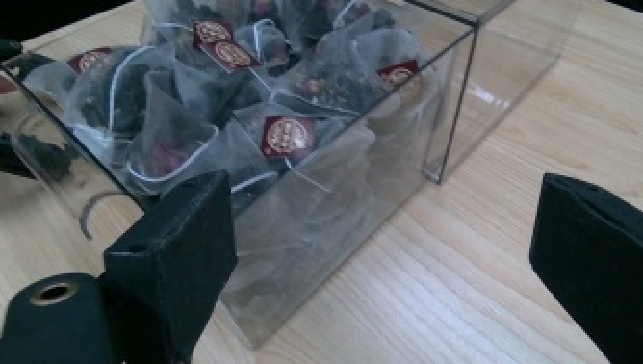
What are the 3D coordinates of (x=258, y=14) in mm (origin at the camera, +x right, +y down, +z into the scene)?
(-32, -86, 217)

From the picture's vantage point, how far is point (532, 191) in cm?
25.2

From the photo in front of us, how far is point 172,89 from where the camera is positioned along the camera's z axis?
0.183 meters

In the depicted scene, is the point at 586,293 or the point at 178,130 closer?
the point at 586,293

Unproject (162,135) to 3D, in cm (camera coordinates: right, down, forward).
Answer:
(-6.1, -1.8, 16.6)

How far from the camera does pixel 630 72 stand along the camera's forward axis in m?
0.327

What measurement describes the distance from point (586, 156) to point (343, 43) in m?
0.197

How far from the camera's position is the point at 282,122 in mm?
164

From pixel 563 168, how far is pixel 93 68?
27.1 centimetres

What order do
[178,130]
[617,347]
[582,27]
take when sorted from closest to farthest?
1. [617,347]
2. [178,130]
3. [582,27]

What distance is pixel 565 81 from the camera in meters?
0.323

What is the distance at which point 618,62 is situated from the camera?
33.6 cm

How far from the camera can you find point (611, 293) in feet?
0.233

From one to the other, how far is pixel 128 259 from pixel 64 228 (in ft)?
0.741

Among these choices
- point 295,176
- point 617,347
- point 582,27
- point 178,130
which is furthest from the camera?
point 582,27

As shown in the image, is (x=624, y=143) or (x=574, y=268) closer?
(x=574, y=268)

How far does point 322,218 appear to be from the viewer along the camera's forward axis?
17.9 cm

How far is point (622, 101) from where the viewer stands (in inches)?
12.00

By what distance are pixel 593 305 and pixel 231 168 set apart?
0.383ft

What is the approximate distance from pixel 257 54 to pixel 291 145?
6.6 cm

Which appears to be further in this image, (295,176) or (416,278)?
(416,278)

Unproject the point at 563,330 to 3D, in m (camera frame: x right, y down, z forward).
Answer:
(0.118, 0.073, 0.197)

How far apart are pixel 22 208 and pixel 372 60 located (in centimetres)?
23.1
